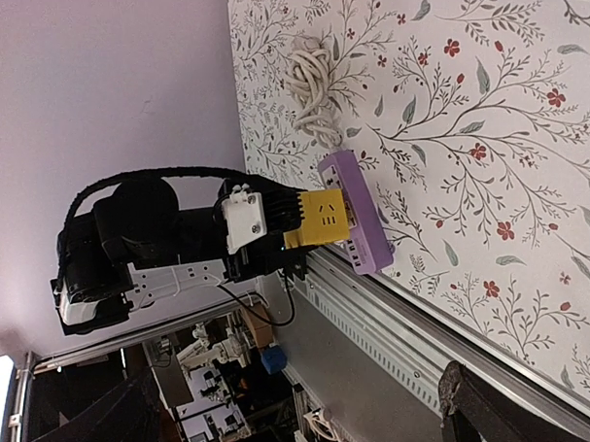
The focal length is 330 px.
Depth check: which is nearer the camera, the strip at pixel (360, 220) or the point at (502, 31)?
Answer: The point at (502, 31).
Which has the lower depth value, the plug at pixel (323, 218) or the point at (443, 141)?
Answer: The point at (443, 141).
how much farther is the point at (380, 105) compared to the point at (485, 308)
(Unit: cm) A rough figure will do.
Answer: Around 6 centimeters.
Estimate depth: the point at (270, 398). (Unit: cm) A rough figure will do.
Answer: Around 351 centimeters.
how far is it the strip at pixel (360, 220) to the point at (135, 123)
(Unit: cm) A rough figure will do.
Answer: Around 56 centimeters.
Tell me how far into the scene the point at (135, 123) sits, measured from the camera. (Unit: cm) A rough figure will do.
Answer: Around 67 centimeters.
